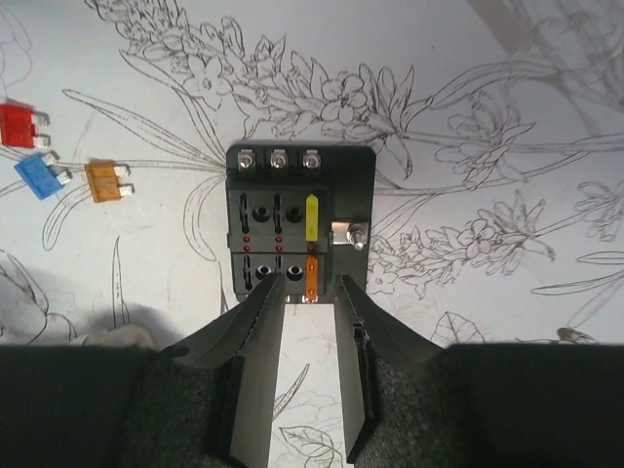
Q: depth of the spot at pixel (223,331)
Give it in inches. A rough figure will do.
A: 3 in.
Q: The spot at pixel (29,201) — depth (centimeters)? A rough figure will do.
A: I'd say 19 cm.
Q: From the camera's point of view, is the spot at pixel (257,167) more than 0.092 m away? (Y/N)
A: Y
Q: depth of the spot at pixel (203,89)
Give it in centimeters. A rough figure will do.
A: Close to 17 cm.
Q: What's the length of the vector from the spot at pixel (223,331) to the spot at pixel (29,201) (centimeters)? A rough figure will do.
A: Around 16 cm.
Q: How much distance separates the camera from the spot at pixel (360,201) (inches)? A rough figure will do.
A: Maybe 7 in.
